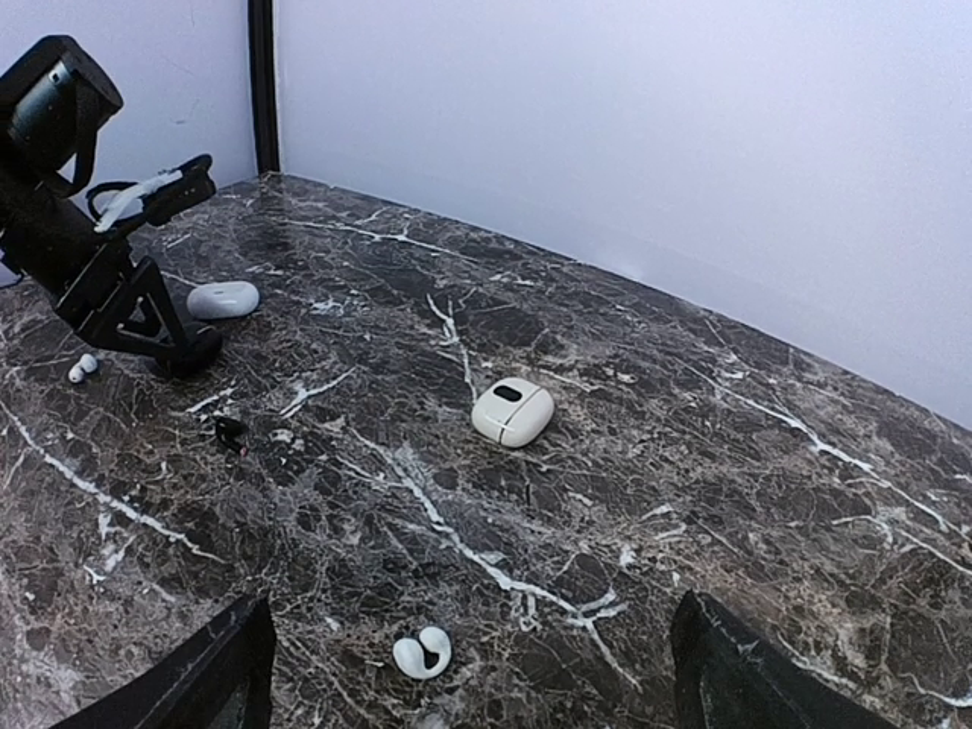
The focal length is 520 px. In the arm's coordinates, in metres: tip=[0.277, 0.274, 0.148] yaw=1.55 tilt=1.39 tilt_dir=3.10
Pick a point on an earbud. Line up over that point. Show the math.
Earbud: pixel (410, 656)
Going straight down, the gripper lands: below the image
Error right in the image ≈ -0.017 m
Error up in the image ≈ 0.045 m
Image right, in the arm's axes = (cos(yaw), sin(yaw)) = (cos(1.55), sin(1.55)) = (0.021, 1.000)
Image up, in the arm's axes = (-sin(yaw), cos(yaw)) = (-1.000, 0.021)
Move = error right × image right + error up × image up = -0.017 × (0.021, 1.000) + 0.045 × (-1.000, 0.021) = (-0.045, -0.016) m
New position = tip + move = (0.277, 0.274) + (-0.045, -0.016) = (0.232, 0.258) m
Length of the move = √((-0.045)² + (-0.016)²) = 0.048 m
Lined up to begin with (within 0.02 m)? 0.048 ≥ 0.02, so no
